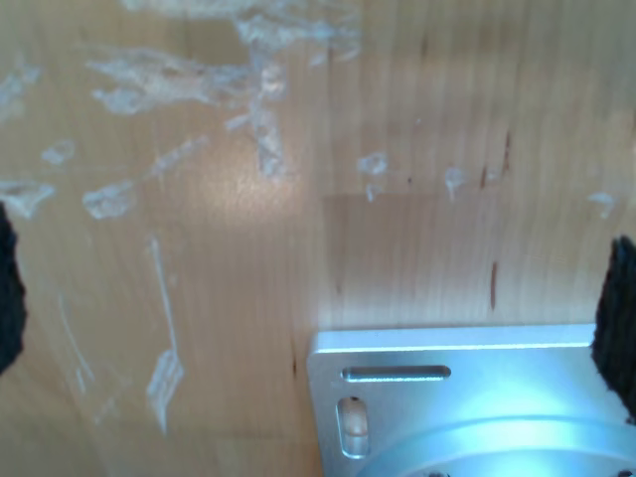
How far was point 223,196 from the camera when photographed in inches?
6.09

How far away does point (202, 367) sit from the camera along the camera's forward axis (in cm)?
18.8

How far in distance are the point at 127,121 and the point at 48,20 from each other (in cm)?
2.7

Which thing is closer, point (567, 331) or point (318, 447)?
point (567, 331)

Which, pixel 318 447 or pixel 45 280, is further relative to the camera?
pixel 318 447

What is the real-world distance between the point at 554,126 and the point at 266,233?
0.246 ft

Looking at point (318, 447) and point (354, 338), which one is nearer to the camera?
point (354, 338)

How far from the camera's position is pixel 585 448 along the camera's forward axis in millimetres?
177

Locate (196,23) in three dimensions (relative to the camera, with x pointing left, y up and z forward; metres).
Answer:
(0.028, 0.046, 0.132)

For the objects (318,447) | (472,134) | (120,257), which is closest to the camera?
(472,134)

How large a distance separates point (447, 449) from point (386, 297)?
2.07 inches

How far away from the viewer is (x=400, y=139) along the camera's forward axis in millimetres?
143

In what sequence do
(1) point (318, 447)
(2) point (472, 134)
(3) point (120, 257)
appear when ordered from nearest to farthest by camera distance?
(2) point (472, 134) → (3) point (120, 257) → (1) point (318, 447)

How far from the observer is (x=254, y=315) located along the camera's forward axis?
175mm

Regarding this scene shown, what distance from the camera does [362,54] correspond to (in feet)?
0.437

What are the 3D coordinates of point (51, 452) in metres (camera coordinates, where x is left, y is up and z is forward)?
(0.097, -0.077, 0.216)

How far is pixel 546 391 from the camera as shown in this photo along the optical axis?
0.570 ft

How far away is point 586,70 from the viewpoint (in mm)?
132

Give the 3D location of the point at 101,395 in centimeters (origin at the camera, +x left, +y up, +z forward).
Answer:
(7.3, -5.1, 19.8)

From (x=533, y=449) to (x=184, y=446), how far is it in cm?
11.4

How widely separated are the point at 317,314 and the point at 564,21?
0.097m

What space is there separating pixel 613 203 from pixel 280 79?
8.6 centimetres

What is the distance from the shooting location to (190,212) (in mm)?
158
